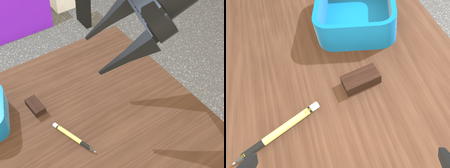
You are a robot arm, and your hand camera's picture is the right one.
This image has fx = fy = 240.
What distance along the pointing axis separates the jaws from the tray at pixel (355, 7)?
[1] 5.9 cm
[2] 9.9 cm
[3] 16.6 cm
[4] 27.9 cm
4

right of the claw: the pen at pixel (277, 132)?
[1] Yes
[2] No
2

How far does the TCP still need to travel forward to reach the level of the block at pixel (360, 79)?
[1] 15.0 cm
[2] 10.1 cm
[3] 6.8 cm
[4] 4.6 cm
1

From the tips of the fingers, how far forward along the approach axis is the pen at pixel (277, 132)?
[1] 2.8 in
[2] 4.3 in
2

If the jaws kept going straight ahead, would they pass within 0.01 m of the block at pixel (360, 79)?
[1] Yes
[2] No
2

